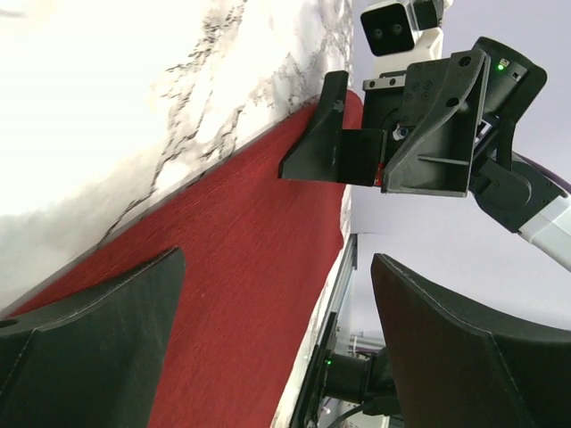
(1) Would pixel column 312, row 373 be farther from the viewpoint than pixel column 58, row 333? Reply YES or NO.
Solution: YES.
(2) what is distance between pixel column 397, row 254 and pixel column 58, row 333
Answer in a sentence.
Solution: My estimate is 73.9 cm.
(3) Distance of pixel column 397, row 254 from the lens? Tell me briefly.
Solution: Estimated at 75.4 cm.
